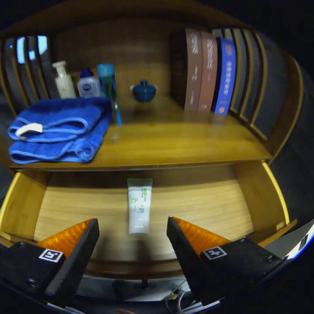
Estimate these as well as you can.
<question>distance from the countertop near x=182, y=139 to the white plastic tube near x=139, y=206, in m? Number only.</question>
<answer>0.158</answer>
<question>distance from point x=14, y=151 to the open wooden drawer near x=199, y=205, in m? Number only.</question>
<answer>0.365</answer>
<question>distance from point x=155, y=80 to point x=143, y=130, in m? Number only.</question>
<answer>0.269</answer>
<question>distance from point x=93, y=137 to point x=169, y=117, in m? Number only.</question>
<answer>0.179</answer>
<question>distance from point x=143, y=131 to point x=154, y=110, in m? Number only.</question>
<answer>0.107</answer>
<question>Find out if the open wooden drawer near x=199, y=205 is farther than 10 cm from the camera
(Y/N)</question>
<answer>Y</answer>
